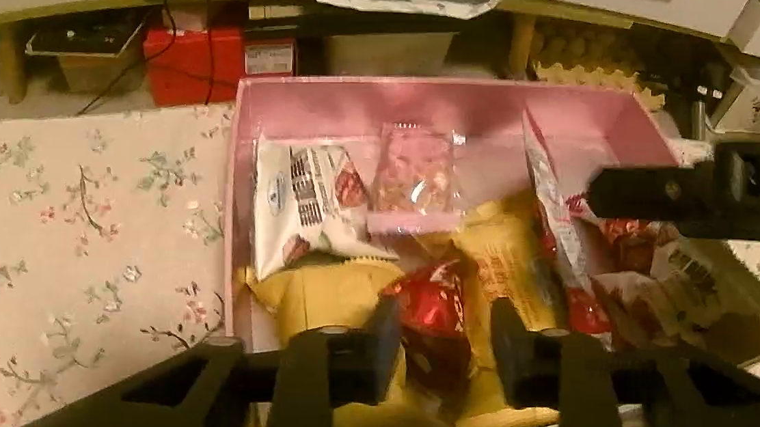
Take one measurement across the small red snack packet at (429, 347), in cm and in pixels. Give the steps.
Real size ≈ 5.3 cm
Endpoints: (420, 269), (435, 396)
Size in pixels = √((435 - 420)² + (396 - 269)²) = 128 px
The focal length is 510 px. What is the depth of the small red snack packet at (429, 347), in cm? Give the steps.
Depth = focal length · real size / size in pixels = 510 · 5.3 / 128 = 21.1 cm
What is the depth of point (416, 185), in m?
0.228
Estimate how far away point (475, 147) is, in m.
0.316
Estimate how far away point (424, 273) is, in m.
0.210
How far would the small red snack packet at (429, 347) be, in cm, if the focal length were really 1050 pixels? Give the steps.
Depth = focal length · real size / size in pixels = 1050 · 5.3 / 128 = 43.5 cm
